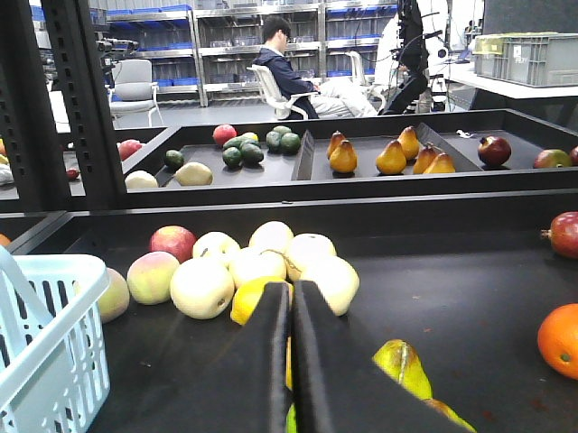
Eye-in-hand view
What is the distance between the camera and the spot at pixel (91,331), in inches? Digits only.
17.0
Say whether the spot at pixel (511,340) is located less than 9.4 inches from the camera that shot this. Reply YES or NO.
NO.
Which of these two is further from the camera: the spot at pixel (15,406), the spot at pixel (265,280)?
spot at pixel (265,280)
